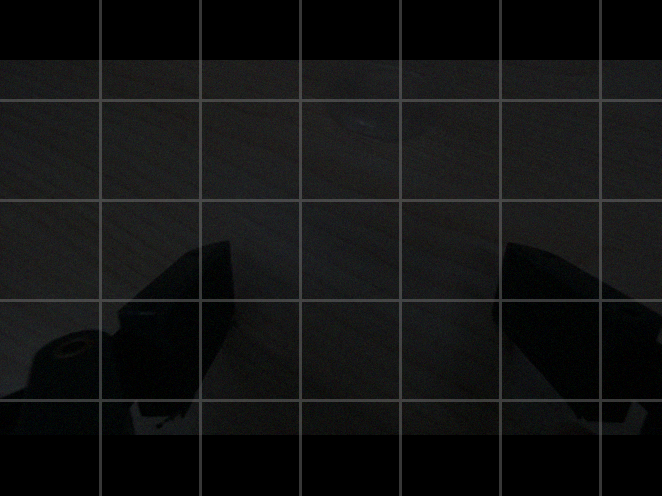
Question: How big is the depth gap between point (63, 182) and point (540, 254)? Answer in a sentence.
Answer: It's 5 centimetres farther away.

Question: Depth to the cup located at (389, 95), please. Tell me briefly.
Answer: Close to 15 centimetres.

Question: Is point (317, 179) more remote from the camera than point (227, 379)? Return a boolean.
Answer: true

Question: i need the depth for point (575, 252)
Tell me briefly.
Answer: 11 centimetres or so.

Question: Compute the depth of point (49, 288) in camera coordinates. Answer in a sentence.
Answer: It's 11 centimetres away.

